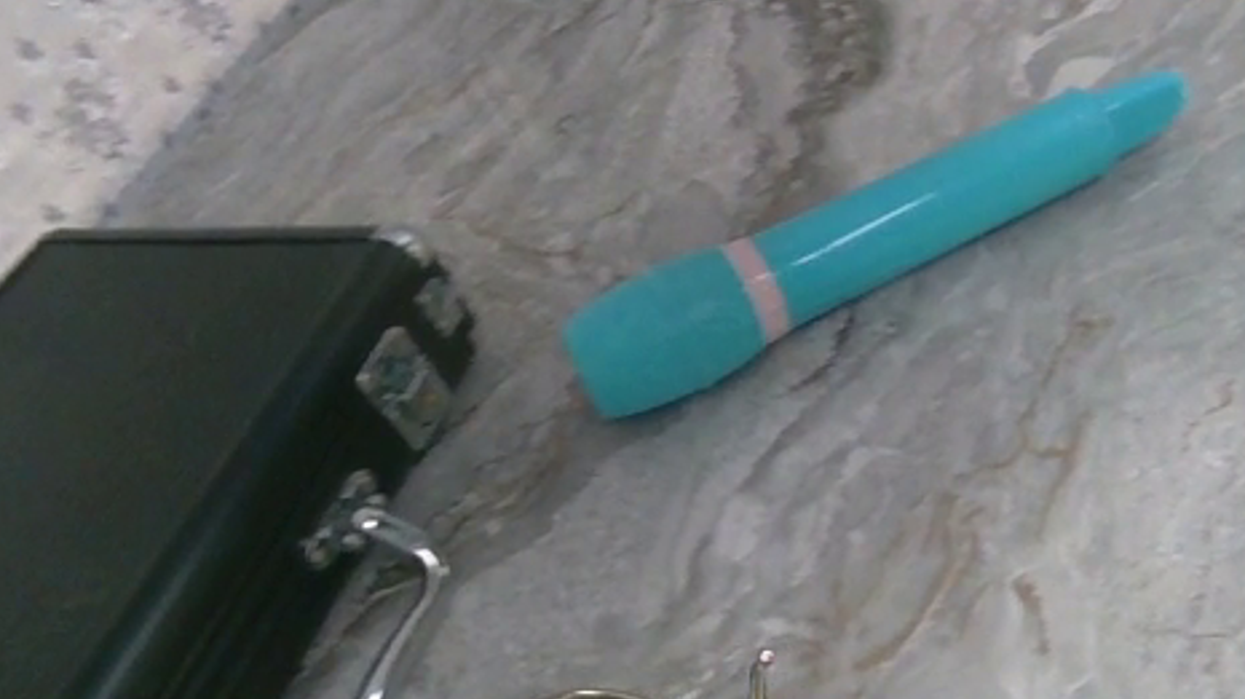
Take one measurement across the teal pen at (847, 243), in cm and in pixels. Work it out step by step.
Physical size ~ 23.2 cm
Opposite edges: (582, 376), (1179, 78)
Size in pixels = sqrt((1179 - 582)**2 + (376 - 78)**2) = 667 px
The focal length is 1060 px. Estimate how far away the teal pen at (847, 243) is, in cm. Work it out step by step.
Distance = focal length * physical size / size in pixels = 1060 * 23.2 / 667 = 36.9 cm
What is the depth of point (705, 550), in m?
0.326
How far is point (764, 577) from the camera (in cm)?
31.4
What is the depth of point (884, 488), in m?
0.322
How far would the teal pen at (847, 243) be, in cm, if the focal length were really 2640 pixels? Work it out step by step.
Distance = focal length * physical size / size in pixels = 2640 * 23.2 / 667 = 91.8 cm
